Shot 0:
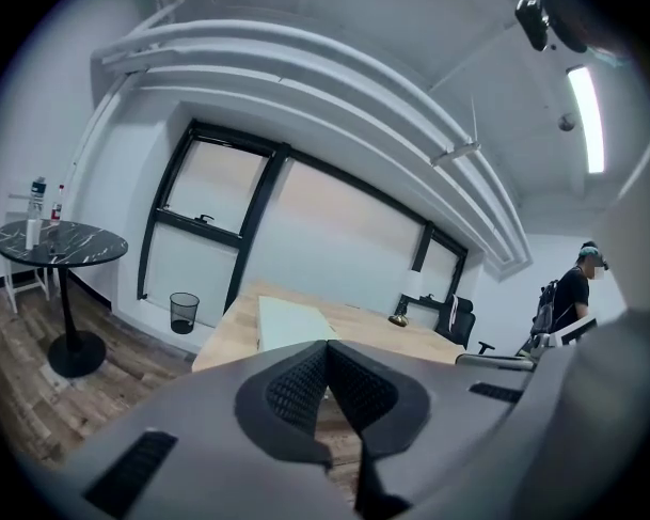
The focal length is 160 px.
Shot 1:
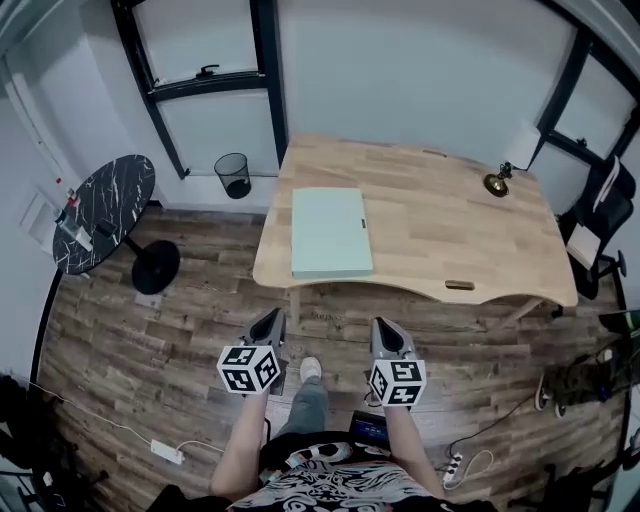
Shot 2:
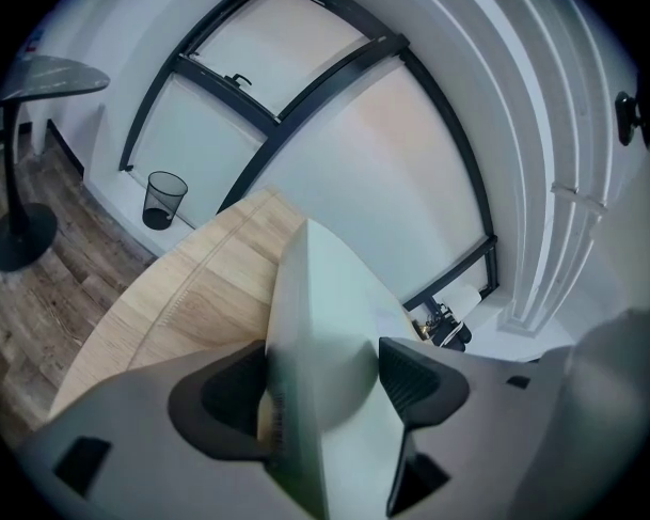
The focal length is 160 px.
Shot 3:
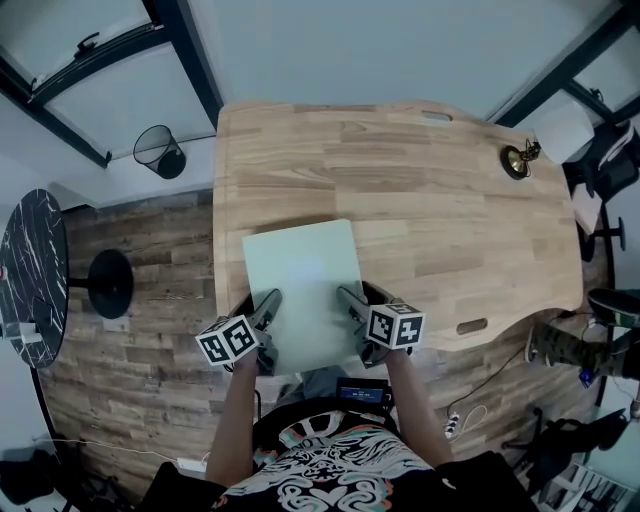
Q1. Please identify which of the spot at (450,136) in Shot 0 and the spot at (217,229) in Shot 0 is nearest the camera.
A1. the spot at (450,136) in Shot 0

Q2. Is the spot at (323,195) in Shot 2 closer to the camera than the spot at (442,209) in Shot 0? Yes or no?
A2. yes

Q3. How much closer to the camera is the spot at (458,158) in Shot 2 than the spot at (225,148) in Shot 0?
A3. 281 millimetres

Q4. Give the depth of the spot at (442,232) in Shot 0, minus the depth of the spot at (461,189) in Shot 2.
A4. 744 millimetres

